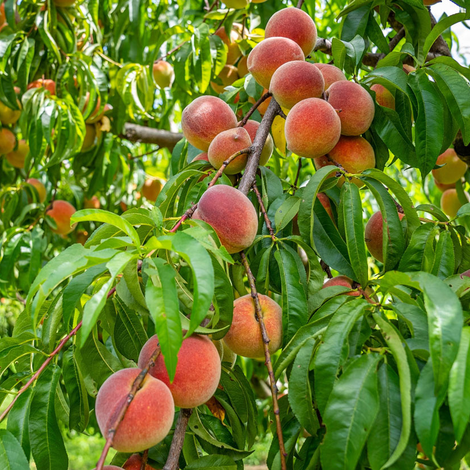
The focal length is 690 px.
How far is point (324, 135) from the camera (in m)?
0.81
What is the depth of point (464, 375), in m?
0.50
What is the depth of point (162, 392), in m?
0.60
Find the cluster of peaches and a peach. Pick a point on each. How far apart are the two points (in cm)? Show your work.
Cluster of peaches: at (184, 380), depth ≈ 61.6 cm
Peach: at (187, 370), depth ≈ 62.0 cm
Offset in the image plane ≈ 0.9 cm
Depth offset = 62.0 − 61.6 = 0.4 cm
Straight-line distance = √(offset in the image plane² + depth offset²) = √(0.9² + 0.4²) = 1.0 cm
